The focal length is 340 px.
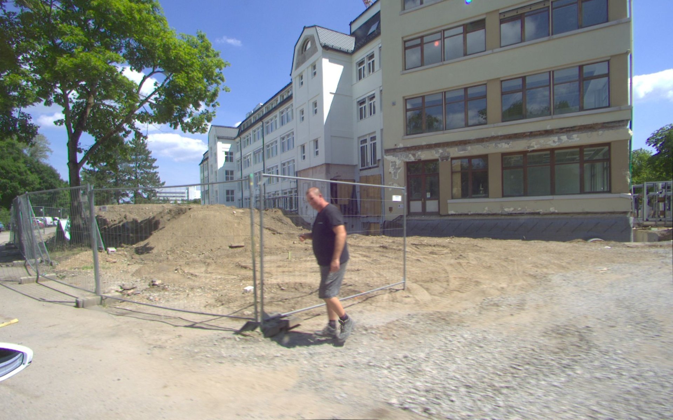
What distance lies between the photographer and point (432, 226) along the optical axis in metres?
22.2

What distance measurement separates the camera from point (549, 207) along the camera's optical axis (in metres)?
19.0

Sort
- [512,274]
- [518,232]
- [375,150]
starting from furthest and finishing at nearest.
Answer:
[375,150]
[518,232]
[512,274]

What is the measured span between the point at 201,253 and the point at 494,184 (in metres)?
16.6

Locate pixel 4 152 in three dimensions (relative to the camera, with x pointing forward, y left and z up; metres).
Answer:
(47.12, 45.52, 8.39)

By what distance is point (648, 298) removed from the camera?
589 centimetres

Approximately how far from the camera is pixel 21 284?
7.62 meters

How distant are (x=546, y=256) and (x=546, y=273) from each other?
108 inches

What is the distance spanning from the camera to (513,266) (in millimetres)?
9398

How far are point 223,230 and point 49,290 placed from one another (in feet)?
25.4

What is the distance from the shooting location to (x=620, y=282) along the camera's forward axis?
7204 mm

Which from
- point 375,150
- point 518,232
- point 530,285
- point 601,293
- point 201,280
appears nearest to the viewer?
point 601,293

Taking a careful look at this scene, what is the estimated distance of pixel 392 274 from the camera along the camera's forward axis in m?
8.40

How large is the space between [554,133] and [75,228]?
75.1 feet

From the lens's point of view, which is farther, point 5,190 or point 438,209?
point 5,190

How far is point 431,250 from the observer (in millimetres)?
12890

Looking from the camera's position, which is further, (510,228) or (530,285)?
(510,228)

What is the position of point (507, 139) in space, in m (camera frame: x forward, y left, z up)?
(20.13, -9.97, 4.36)

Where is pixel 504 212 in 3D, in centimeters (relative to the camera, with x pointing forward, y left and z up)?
(2016, -983, 22)

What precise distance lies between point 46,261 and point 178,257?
3674 mm

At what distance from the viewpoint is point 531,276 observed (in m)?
8.09

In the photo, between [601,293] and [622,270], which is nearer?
[601,293]

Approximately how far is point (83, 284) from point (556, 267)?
37.7 feet
